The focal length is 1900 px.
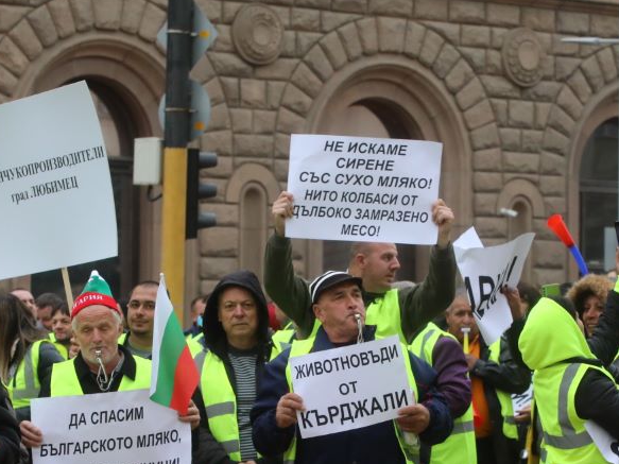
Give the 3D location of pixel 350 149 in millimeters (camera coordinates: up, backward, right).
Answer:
(440, -10156, 220)

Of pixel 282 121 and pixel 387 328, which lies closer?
pixel 387 328

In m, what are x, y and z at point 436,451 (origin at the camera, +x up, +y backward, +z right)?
(-1.21, -10.44, 0.70)

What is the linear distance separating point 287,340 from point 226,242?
52.4 feet

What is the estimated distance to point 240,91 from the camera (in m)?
26.5

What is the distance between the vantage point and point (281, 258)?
974cm

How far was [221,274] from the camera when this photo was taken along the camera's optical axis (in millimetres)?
25673

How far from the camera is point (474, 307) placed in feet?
37.5

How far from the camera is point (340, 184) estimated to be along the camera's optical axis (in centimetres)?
1014

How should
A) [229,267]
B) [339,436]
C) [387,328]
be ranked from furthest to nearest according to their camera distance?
1. [229,267]
2. [387,328]
3. [339,436]

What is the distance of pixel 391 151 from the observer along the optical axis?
10.1m

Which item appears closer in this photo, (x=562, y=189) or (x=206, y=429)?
(x=206, y=429)

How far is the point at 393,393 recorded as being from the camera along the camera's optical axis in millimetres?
8266

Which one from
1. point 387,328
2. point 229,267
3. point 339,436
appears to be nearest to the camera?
point 339,436

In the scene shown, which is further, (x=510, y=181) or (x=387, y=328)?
(x=510, y=181)

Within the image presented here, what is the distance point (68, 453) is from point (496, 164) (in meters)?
20.9

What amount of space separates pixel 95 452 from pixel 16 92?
54.9 feet

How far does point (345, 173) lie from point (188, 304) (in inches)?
635

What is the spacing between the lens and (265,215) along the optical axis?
2641cm

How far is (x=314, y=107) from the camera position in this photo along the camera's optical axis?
27.3m

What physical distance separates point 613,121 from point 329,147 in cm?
2136

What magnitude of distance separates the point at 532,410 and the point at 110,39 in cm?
1447

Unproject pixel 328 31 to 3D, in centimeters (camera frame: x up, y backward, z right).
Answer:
(288, -2749, 27)
